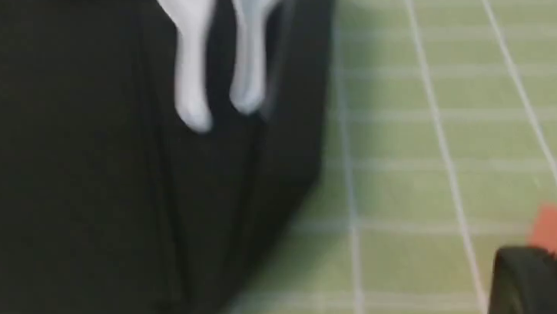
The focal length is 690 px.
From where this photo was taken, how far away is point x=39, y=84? 14.1 in.
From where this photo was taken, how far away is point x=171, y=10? 15.2 in.
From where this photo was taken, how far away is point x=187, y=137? 13.0 in.
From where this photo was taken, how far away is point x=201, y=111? 13.1 in.
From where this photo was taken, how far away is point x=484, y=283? 10.7 in.
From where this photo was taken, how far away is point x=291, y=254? 11.1 in.
